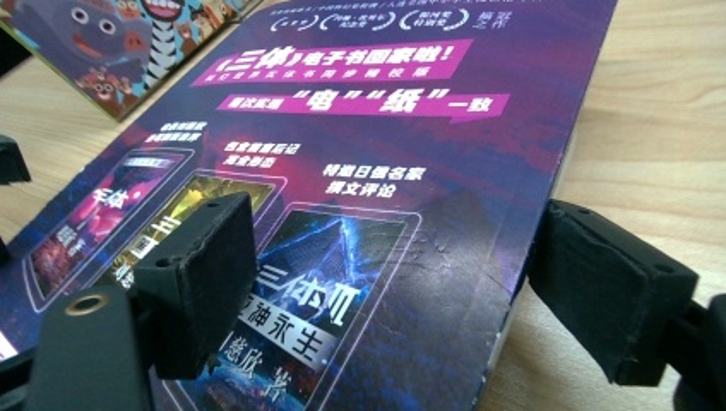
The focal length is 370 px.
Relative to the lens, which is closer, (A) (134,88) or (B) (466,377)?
(B) (466,377)

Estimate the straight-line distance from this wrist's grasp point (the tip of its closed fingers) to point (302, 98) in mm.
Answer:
60

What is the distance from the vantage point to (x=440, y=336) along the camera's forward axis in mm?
66

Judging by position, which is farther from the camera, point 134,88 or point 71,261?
point 134,88

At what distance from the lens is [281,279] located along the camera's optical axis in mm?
83

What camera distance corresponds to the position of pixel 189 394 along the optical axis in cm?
7.5

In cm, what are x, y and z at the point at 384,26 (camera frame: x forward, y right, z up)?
(15.7, 0.9, 7.6)

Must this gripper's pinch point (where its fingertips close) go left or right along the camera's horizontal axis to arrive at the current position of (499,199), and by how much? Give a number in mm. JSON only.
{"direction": "right", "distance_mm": 20}

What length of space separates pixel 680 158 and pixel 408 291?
0.423 ft

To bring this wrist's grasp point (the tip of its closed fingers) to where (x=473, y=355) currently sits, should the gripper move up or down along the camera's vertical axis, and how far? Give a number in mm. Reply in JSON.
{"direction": "down", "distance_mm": 19}

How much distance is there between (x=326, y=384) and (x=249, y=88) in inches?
5.05

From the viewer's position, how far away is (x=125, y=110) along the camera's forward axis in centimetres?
27.5

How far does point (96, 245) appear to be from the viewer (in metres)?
0.115

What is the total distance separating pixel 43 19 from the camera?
23.8 centimetres

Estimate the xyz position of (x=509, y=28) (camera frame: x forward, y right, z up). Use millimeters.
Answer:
(120, 48, 58)

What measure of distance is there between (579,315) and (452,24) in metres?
0.109

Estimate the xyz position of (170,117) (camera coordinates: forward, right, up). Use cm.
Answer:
(16.6, -8.6, 3.9)

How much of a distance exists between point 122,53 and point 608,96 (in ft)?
1.013

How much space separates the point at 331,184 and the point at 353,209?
12mm

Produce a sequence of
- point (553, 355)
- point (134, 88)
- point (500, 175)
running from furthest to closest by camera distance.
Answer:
point (134, 88) → point (553, 355) → point (500, 175)

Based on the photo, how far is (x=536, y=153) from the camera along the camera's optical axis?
84 mm

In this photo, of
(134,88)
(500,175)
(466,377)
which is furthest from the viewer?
(134,88)

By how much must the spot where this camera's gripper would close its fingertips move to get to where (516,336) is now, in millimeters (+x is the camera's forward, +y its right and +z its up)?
(2, 39, -34)

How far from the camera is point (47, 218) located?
14.0 centimetres

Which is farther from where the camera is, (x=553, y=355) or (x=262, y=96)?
(x=262, y=96)

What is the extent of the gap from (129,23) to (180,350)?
0.295 metres

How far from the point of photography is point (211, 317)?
68mm
